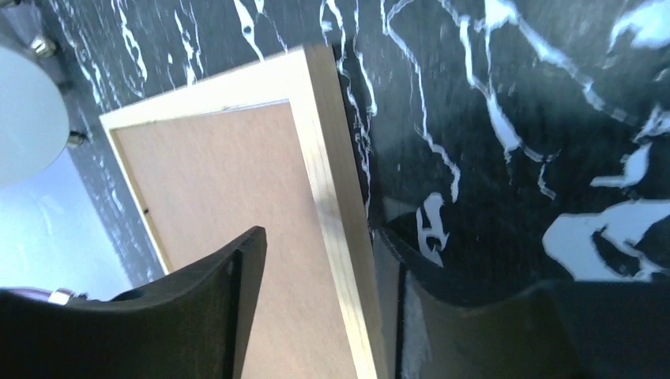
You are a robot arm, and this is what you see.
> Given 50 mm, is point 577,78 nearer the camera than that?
Nope
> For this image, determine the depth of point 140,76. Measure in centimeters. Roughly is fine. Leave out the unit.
28
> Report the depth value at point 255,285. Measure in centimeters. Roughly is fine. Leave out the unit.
13
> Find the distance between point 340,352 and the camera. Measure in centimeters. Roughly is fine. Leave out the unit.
21
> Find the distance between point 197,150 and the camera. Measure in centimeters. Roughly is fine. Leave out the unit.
24
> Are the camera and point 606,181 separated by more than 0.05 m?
Yep
